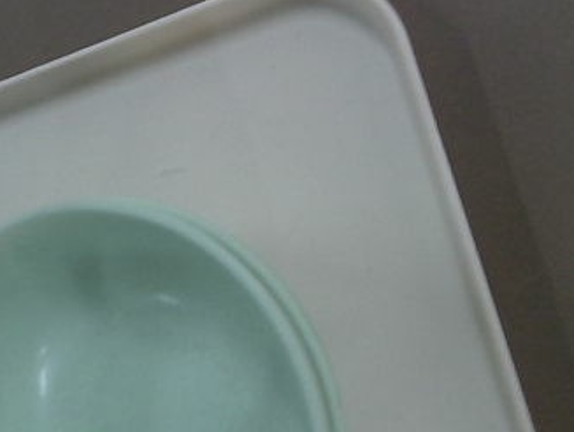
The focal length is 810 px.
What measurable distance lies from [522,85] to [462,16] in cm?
2.8

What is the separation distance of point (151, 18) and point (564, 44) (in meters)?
0.136

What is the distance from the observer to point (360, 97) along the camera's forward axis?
264 millimetres

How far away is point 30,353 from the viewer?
10.54 inches

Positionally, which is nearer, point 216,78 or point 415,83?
point 415,83

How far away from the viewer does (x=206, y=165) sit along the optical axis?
277mm

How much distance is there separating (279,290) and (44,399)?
0.088 m

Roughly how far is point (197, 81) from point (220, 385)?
101mm

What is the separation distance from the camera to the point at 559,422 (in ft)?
0.851

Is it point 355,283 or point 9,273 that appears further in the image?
point 355,283

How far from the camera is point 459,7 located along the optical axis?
0.848ft

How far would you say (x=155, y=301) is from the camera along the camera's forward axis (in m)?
0.267

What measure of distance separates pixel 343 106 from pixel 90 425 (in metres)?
0.137

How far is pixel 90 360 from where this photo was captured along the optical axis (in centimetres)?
27.5

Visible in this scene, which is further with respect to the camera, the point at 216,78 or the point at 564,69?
the point at 216,78

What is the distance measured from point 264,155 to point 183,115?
3.2 cm

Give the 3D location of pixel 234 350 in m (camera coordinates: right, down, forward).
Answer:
(-0.017, 0.043, 0.264)

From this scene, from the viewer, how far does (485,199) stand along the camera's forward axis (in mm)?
260

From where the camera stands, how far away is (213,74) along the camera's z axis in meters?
0.275

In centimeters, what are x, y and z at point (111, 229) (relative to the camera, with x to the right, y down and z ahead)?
(-5.1, 0.4, 23.6)

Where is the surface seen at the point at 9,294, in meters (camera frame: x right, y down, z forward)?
(-0.087, 0.025, 0.251)
